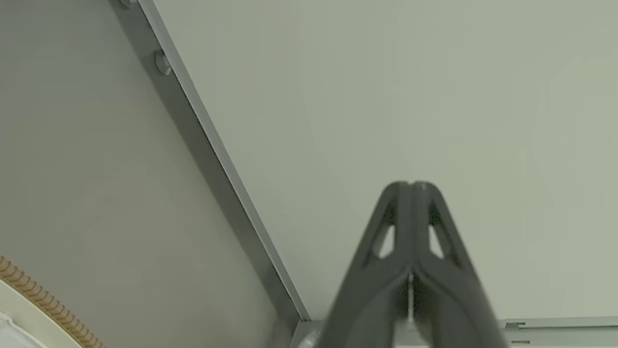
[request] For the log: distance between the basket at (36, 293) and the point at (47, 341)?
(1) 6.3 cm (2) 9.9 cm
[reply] (1) 6.3 cm
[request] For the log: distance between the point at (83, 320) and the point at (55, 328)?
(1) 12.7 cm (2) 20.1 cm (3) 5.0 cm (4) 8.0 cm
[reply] (2) 20.1 cm
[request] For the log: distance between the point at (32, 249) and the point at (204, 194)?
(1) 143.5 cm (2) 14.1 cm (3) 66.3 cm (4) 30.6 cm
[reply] (4) 30.6 cm
